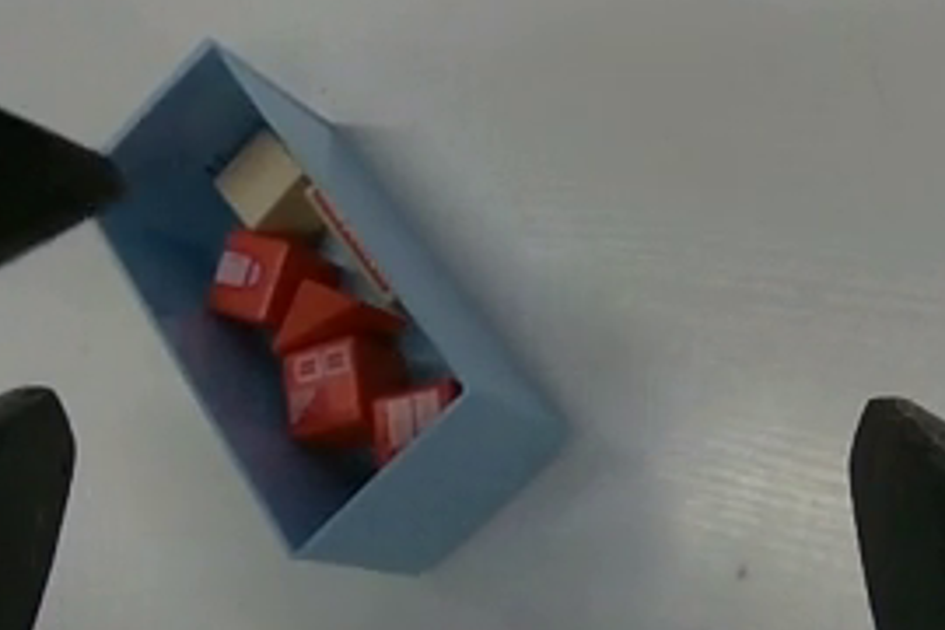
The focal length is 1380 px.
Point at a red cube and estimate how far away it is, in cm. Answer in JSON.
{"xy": [330, 383], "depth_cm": 44.8}
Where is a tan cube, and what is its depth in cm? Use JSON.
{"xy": [260, 180], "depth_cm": 49.0}
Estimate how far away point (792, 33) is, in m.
0.45
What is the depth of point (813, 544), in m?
0.40
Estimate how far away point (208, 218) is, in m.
0.51
